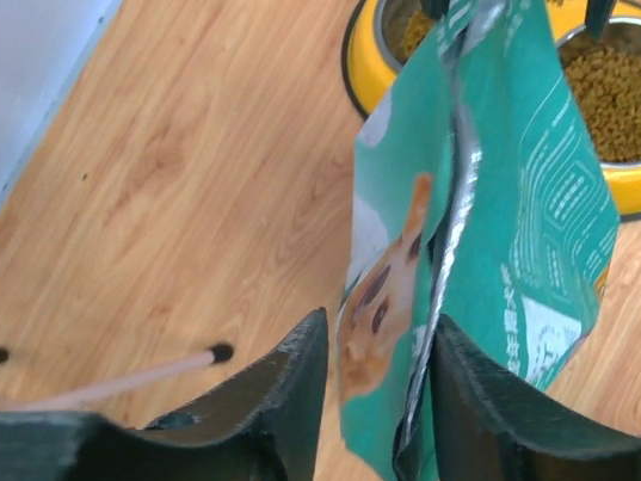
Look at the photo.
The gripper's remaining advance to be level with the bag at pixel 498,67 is 9 cm.
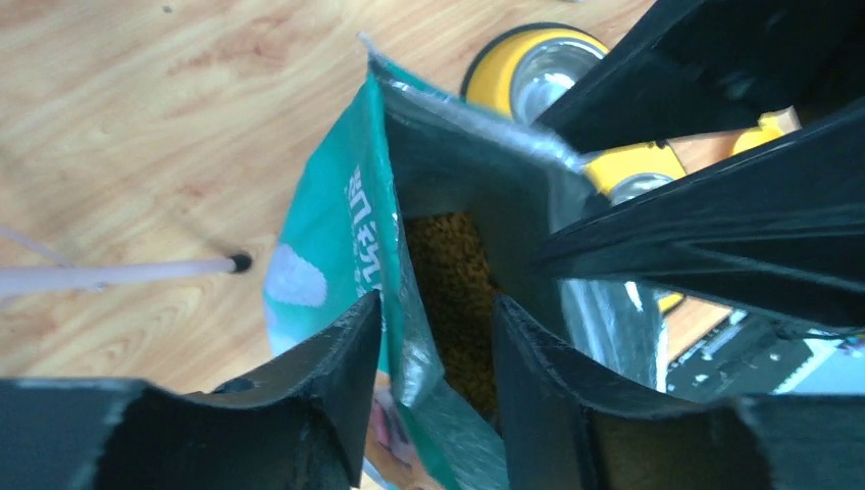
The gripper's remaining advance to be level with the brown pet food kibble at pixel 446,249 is 2 cm.
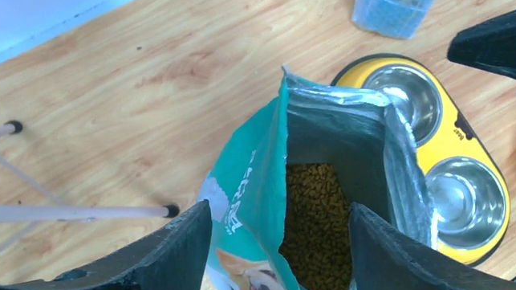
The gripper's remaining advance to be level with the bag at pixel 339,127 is 7 cm.
